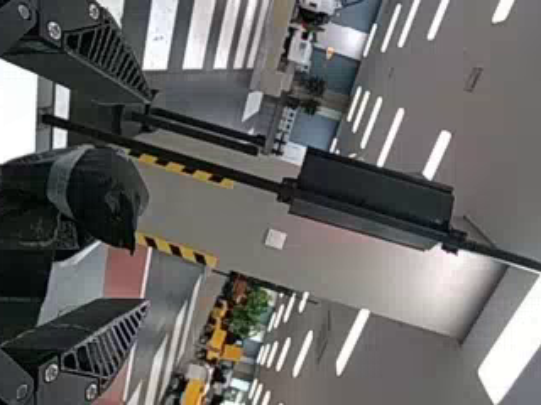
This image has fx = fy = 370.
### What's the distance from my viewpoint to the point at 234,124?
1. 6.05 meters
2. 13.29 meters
1. 6.05 meters

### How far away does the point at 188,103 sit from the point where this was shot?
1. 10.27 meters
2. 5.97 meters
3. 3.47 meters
3. 3.47 meters

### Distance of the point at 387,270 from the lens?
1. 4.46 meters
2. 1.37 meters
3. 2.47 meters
3. 2.47 meters

